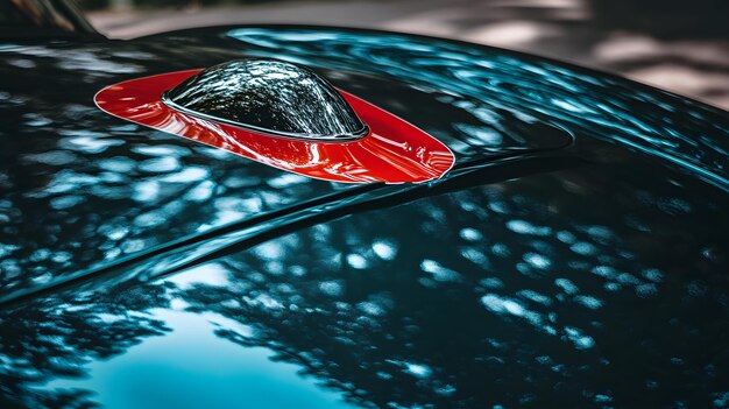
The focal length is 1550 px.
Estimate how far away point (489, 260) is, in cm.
127.7
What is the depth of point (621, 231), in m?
1.354
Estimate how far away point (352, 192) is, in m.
1.336
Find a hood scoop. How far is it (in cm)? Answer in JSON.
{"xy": [269, 101], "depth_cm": 141.3}
